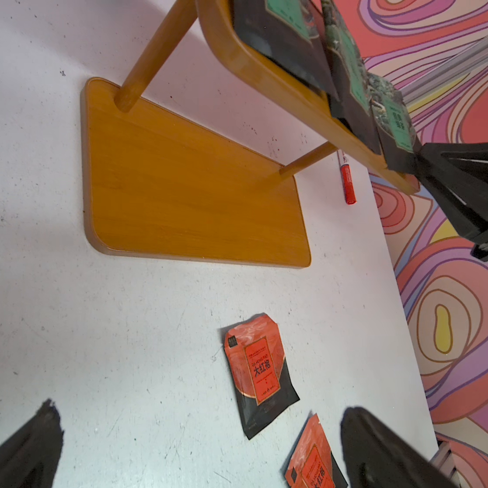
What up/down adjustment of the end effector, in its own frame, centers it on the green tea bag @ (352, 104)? 8.5 centimeters up
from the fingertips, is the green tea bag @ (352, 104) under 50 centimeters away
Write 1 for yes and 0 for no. 1
